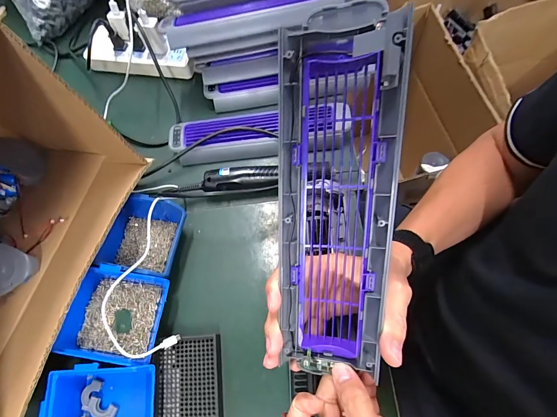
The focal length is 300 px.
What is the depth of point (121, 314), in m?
0.389
